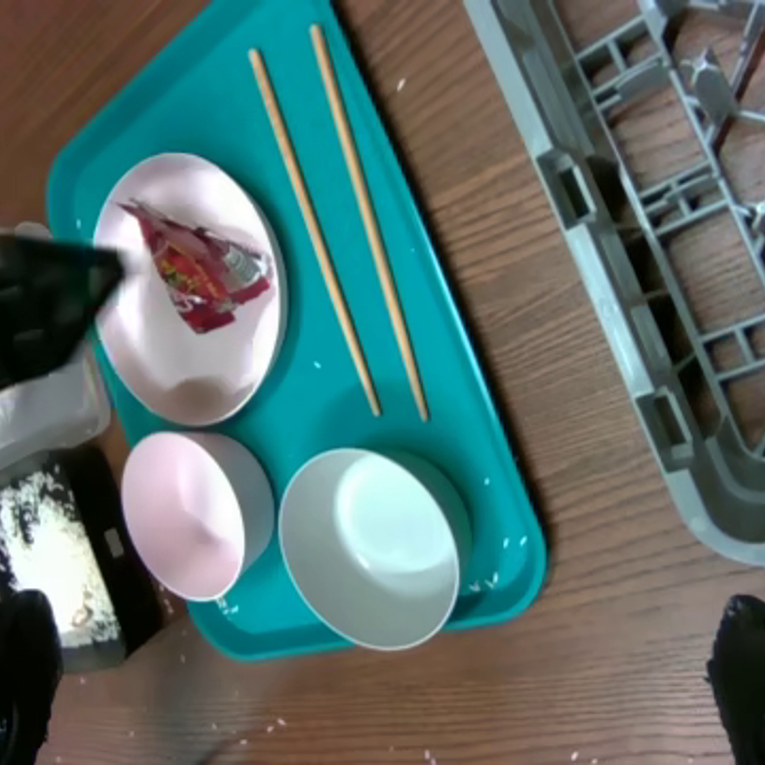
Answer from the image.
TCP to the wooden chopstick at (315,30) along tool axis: 38 cm
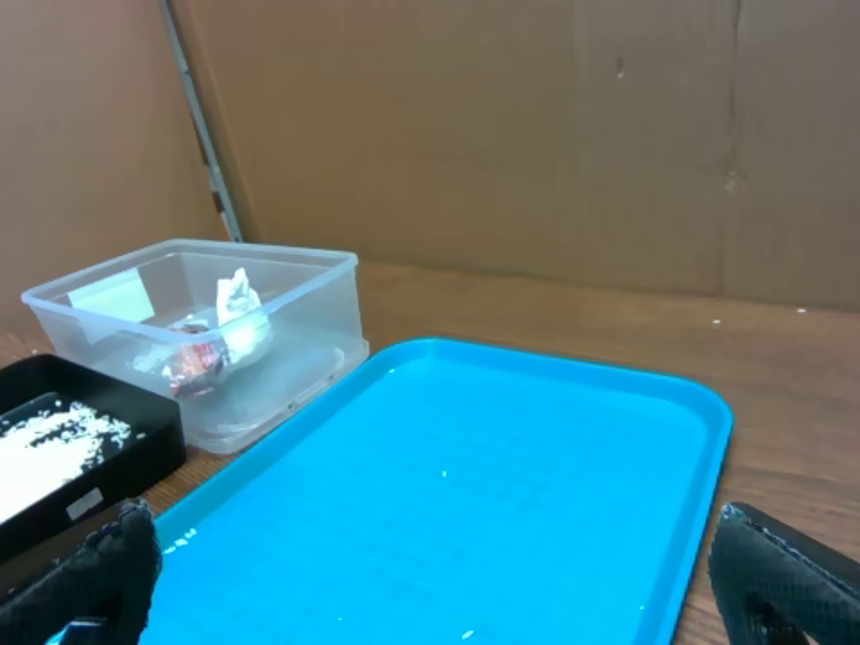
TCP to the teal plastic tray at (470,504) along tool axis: 21 cm
